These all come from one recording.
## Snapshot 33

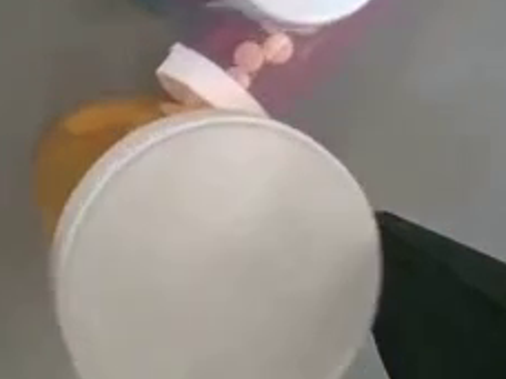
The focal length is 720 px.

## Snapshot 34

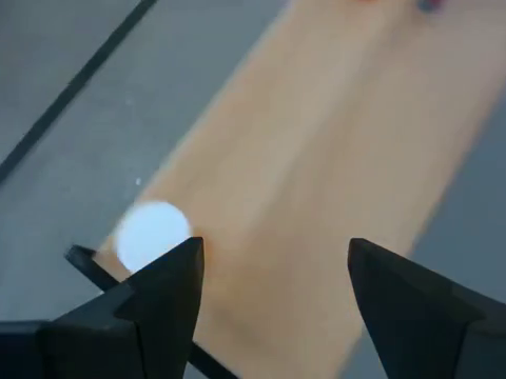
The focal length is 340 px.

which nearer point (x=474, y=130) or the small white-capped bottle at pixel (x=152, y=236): the small white-capped bottle at pixel (x=152, y=236)
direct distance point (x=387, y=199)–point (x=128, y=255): 18.5 centimetres
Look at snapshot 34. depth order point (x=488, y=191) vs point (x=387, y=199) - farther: point (x=488, y=191)
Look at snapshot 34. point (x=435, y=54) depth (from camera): 28.8 centimetres
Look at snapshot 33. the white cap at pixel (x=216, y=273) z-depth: 9.4 centimetres
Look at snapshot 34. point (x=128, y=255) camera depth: 19.4 centimetres
